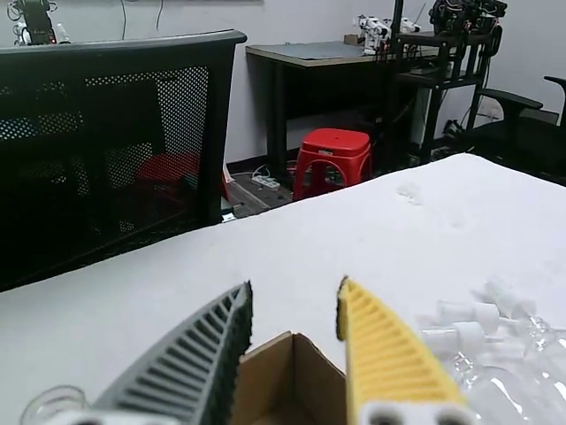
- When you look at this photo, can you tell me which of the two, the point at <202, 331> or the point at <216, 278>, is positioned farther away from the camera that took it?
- the point at <216, 278>
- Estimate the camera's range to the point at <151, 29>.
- 210.9 cm
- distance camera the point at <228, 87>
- 49.9 cm
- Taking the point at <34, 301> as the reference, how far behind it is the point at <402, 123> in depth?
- 237.1 cm
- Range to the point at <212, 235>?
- 44.3 cm
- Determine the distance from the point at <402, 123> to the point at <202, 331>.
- 282.3 cm
